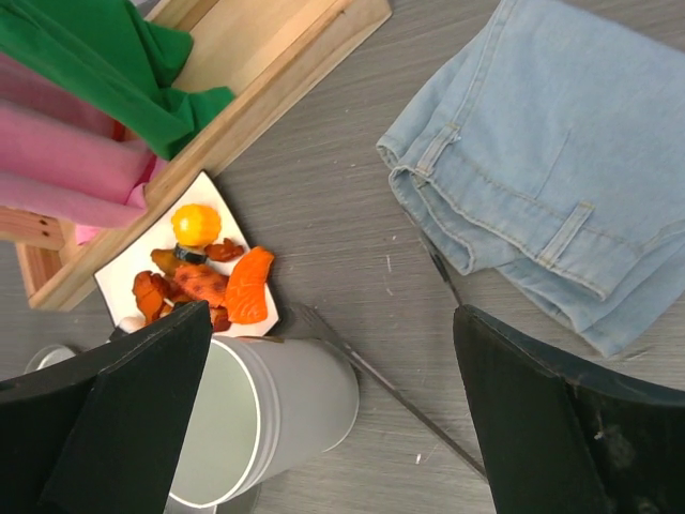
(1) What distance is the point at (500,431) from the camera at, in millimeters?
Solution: 107mm.
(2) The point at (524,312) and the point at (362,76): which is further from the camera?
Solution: The point at (362,76).
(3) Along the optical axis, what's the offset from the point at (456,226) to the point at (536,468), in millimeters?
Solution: -255mm.
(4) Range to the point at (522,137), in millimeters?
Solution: 343mm.
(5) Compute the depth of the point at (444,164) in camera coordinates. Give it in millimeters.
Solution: 335mm.
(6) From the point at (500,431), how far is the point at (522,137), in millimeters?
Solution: 299mm.
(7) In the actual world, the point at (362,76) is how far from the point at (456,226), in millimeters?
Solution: 210mm.
